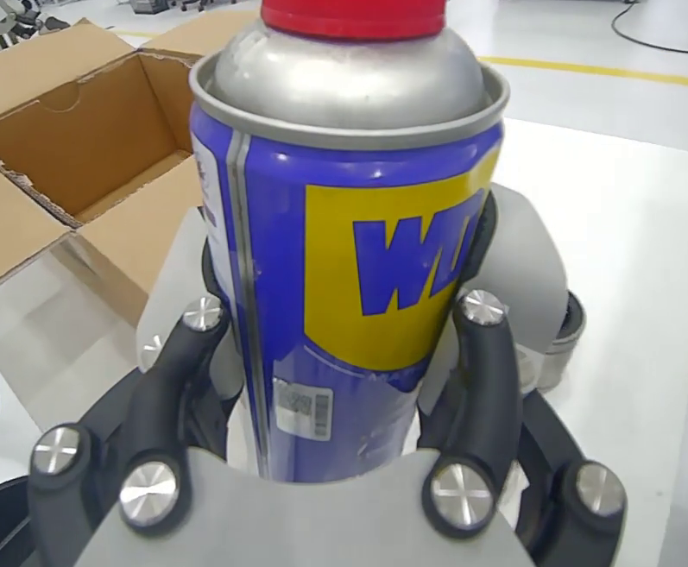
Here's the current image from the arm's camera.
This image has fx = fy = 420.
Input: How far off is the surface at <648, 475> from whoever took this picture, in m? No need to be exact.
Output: 0.27 m.
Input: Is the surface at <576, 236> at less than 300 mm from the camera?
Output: Nope.
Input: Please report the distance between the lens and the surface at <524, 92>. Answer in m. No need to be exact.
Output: 1.83 m.
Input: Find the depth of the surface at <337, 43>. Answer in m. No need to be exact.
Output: 0.06 m.
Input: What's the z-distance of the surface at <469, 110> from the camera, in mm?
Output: 71 mm.
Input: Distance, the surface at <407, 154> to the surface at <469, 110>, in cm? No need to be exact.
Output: 2 cm.
